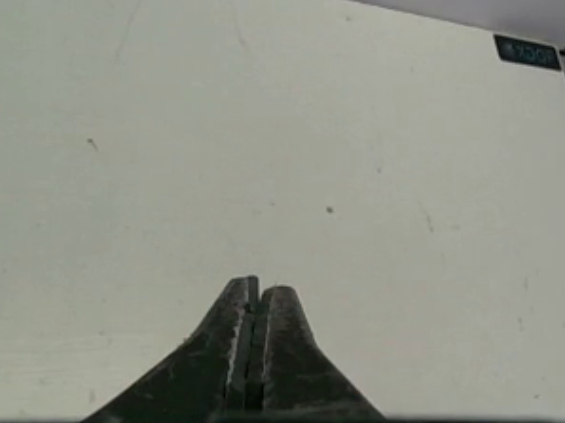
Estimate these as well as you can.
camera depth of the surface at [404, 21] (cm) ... 76
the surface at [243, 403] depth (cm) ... 9
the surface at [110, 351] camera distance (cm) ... 50
